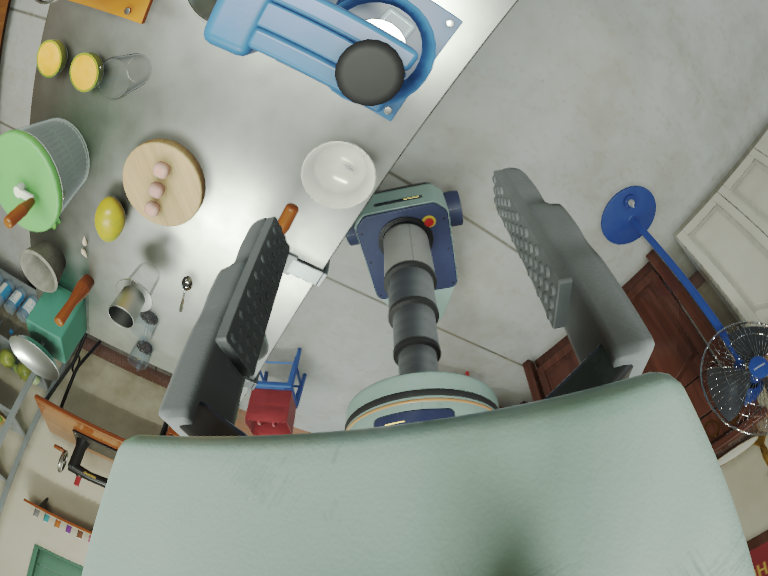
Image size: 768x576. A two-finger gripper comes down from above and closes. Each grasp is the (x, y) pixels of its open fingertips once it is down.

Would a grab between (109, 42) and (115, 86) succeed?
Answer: No

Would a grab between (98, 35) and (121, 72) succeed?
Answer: No

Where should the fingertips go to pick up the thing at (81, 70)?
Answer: [[89, 46], [97, 91]]

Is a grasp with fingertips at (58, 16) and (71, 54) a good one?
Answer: No

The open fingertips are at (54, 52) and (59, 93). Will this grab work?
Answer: No

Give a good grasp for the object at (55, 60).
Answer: [[56, 33], [61, 77]]

